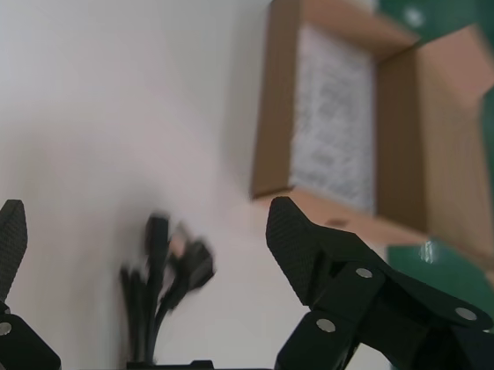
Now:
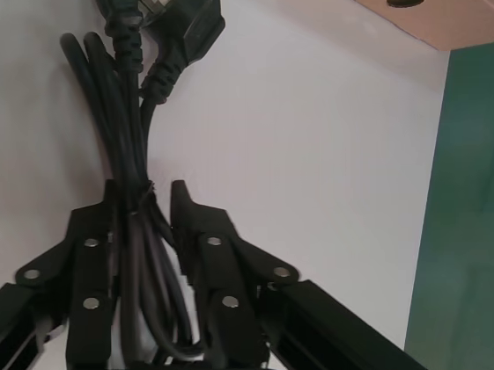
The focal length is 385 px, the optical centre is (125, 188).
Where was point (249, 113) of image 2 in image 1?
[242, 303]
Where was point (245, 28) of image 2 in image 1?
[233, 249]
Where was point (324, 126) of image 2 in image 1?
[297, 306]
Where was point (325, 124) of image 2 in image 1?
[298, 304]
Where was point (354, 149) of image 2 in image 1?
hidden
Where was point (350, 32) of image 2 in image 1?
hidden
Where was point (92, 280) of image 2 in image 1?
on the gripper
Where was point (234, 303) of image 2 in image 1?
on the gripper
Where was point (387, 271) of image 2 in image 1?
out of view
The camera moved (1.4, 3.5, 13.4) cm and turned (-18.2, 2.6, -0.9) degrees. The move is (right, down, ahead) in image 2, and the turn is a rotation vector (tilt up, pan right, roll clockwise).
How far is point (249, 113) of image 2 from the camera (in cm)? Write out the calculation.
Match in image 1: (242, 303)
Lens distortion: small
Corrected for the turn = (242, 303) rotated by (18.2, -2.6, 0.9) degrees = (218, 178)
Shift in y = 178 - 113 = 65 px
Pixels from centre = 178 - 188 = -10 px
Depth = (focal length * move down - pixels from centre * move ahead) / shift = (385 * 3.5 - (-10) * 13.4) / 65 = (1347.5 - (-134)) / 65 = 1481.5 / 65 = 22.8 cm
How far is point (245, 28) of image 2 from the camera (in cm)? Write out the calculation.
Match in image 1: (233, 249)
Lens distortion: small
Corrected for the turn = (233, 249) rotated by (18.2, -2.6, 0.9) degrees = (214, 127)
Shift in y = 127 - 28 = 99 px
Pixels from centre = 127 - 188 = -61 px
Depth = (focal length * move down - pixels from centre * move ahead) / shift = (385 * 3.5 - (-61) * 13.4) / 99 = (1347.5 - (-817.4)) / 99 = 2164.9 / 99 = 21.9 cm
